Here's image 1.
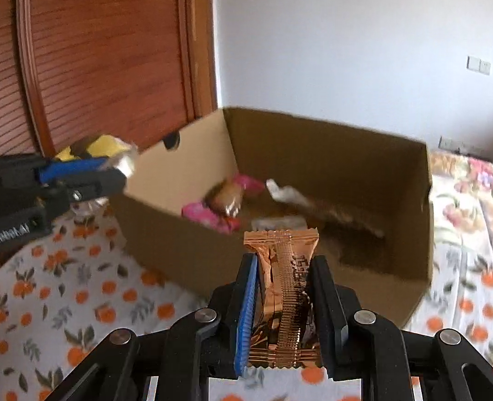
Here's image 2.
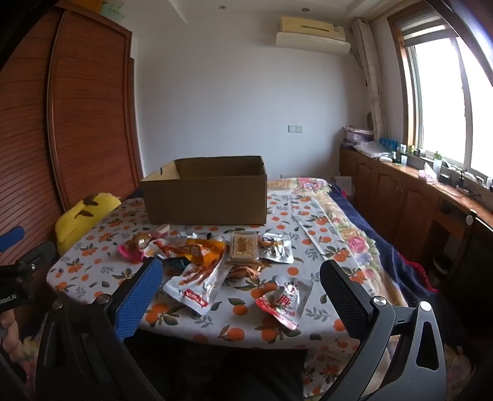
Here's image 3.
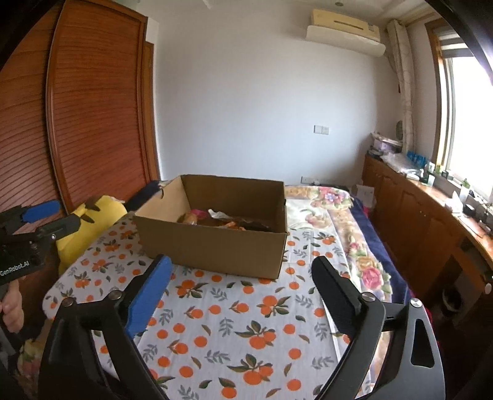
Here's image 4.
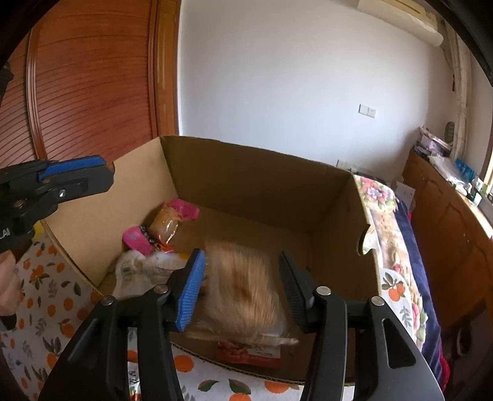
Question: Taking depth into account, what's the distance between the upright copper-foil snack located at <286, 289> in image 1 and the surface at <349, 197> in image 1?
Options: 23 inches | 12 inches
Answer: 12 inches

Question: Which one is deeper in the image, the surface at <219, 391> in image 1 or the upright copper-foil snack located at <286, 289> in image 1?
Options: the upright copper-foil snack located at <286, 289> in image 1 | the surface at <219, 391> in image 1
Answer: the surface at <219, 391> in image 1

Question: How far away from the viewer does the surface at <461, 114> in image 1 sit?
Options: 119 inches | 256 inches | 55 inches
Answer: 55 inches

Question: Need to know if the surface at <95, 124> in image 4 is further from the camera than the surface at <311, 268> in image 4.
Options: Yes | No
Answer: Yes

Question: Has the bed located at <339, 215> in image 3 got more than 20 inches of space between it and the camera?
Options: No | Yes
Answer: Yes

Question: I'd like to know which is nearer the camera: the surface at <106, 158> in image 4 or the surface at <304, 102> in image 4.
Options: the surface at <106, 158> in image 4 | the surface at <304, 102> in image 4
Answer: the surface at <106, 158> in image 4

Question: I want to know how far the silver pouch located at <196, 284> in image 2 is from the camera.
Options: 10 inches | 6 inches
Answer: 10 inches

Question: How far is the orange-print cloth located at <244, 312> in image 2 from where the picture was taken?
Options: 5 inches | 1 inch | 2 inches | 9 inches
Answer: 9 inches

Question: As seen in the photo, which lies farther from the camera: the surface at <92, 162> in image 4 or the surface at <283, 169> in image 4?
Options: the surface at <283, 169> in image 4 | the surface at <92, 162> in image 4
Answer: the surface at <283, 169> in image 4

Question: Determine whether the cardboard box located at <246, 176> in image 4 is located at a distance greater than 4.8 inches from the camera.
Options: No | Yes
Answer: Yes

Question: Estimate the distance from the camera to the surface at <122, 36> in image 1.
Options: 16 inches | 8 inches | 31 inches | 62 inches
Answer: 31 inches

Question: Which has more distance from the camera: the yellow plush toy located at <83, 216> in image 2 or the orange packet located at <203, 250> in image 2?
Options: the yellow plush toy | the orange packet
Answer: the yellow plush toy

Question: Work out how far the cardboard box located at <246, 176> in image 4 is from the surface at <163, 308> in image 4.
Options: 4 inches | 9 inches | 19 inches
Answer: 9 inches

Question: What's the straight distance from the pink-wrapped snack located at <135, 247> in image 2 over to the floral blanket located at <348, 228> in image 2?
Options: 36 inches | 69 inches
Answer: 36 inches

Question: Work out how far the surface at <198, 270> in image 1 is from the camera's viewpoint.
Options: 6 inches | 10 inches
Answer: 10 inches

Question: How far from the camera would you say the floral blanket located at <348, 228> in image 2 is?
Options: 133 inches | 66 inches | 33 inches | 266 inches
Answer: 33 inches

